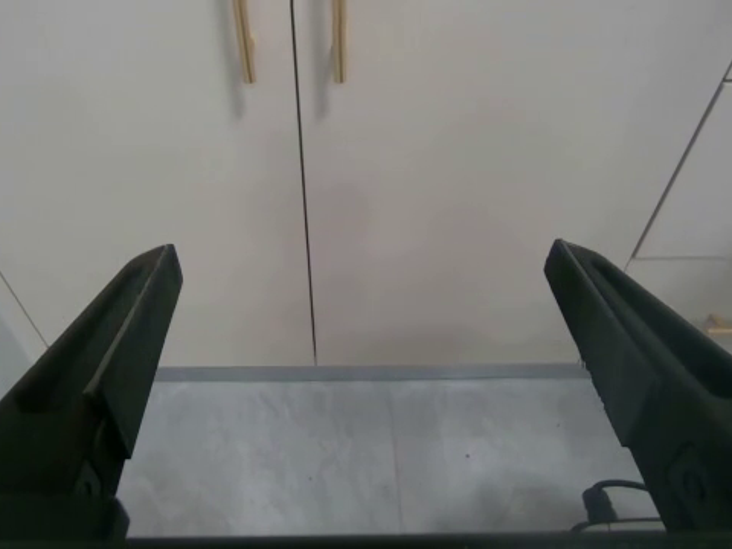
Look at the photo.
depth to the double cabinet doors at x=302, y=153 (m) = 0.521
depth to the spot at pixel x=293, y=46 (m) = 0.448
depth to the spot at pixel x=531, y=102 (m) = 0.502
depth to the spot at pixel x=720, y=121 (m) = 0.529
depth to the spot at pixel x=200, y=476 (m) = 0.729
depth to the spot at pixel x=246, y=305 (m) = 0.665
